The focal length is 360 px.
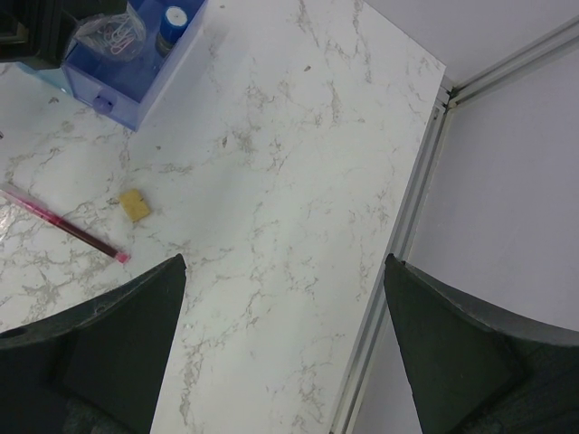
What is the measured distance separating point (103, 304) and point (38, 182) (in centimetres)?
35.3

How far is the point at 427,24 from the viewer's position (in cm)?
57.3

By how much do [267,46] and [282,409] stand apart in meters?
0.483

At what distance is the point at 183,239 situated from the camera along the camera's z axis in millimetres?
418

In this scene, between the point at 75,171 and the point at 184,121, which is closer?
the point at 75,171

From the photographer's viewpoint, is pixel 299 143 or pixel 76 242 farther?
pixel 299 143

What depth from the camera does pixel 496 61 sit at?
581 mm

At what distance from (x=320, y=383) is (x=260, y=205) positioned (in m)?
0.244

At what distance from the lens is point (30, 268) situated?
0.357 metres

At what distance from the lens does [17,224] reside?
0.358 meters

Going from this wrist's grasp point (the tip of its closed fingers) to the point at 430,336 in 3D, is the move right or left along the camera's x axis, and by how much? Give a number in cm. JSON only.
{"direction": "right", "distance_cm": 4.3}

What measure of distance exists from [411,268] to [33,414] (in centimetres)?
11.0

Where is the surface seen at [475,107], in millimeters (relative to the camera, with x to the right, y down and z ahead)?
(328, -194, 613)

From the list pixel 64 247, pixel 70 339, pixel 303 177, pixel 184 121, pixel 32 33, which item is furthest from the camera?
pixel 303 177

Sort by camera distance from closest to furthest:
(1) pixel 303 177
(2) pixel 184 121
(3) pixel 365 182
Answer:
(2) pixel 184 121
(1) pixel 303 177
(3) pixel 365 182

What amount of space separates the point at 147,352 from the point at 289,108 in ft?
1.428

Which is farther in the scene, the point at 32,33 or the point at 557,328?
the point at 32,33

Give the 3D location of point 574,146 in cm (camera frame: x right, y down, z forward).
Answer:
(34.0, -8.5, 41.4)

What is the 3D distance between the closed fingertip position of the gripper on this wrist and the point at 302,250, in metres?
0.325

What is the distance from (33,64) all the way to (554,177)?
1.703 feet

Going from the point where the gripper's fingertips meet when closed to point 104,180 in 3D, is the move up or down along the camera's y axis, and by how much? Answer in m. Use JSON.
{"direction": "up", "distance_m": 0.063}

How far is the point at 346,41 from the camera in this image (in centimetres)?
55.1

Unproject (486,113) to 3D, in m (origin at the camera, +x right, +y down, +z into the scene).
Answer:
(0.329, -0.173, 0.581)

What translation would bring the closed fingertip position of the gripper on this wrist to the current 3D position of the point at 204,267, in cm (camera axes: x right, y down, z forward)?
(-9.7, 3.8, 27.3)

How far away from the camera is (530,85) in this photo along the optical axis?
20.51 inches

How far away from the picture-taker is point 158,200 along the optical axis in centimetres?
41.3

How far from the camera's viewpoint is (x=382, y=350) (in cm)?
51.6
